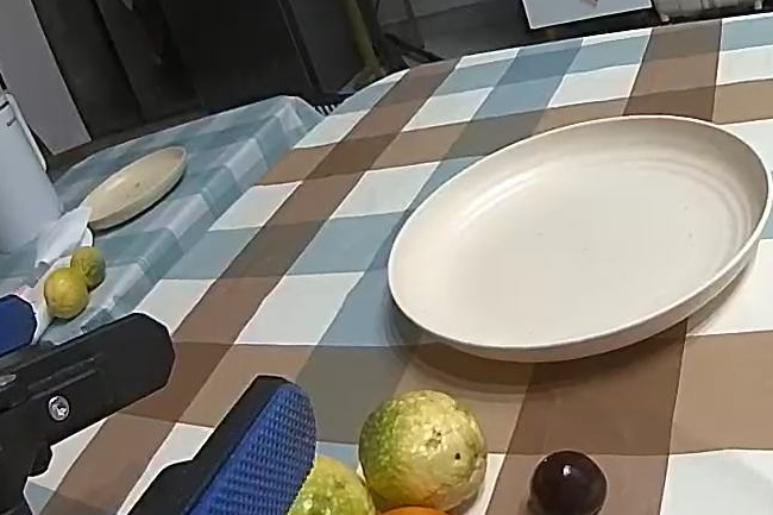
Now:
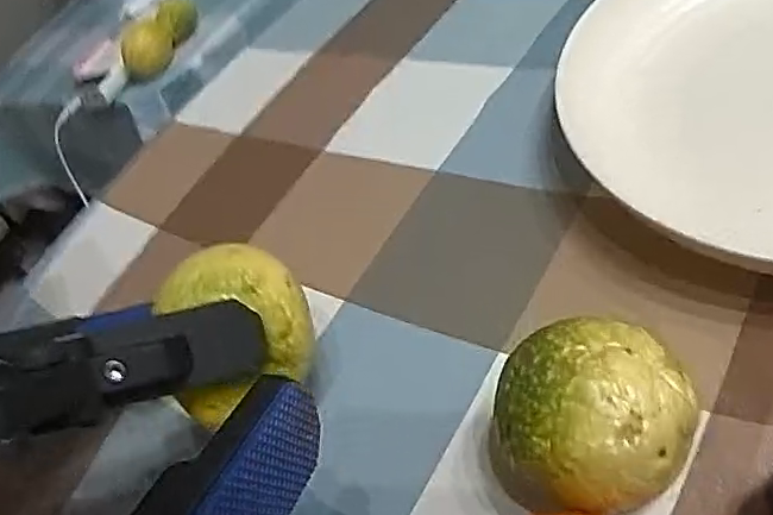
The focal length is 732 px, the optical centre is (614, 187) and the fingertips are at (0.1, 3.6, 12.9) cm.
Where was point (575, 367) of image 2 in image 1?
[398, 411]
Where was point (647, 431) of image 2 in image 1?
[445, 442]
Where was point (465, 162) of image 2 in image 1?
[335, 337]
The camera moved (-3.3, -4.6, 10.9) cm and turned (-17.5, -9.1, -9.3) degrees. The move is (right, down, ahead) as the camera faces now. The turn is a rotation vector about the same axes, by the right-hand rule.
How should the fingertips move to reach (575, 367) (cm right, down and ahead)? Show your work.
Same point in image 1: (398, 411)
Lens distortion: too large to triangulate
Depth ~ 15.2 cm
Right of the camera = (x - centre x) * depth / focal length = (575 - 614) * 15.2 / 732 = -0.8 cm
Down from the camera = (y - centre y) * depth / focal length = (367 - 187) * 15.2 / 732 = 3.7 cm
Offset = (right, down, depth) - fingertips = (-0.8, 3.7, 15.2) - (0.1, 3.6, 12.9) = (-0.9, 0.1, 2.3) cm
If I closed now, would that point be between the fingertips? no
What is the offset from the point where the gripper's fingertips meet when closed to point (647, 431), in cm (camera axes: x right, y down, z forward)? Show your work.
Same point in image 1: (445, 442)
Lens distortion: large, but it mostly cancels out here
With the camera's turn undone = (445, 442) rotated by (17.5, 9.1, 9.3) degrees = (551, 187)
Disparity in y = 187 - 431 = -244 px
Pixels from centre = 187 - 187 = 0 px
Depth = (focal length * move down - pixels from centre * move ahead) / disparity = (732 * (-4.6) - 0 * 10.9) / (-244) = (-3367.2 - 0) / (-244) = -3367.2 / (-244) = 13.8 cm
Right of the camera ~ 0.6 cm
Down from the camera ~ 4.8 cm
Offset = (right, down, depth) - fingertips = (0.6, 4.8, 13.8) - (0.1, 3.6, 12.9) = (0.5, 1.2, 0.9) cm
If I closed now, would that point be between the fingertips? maybe
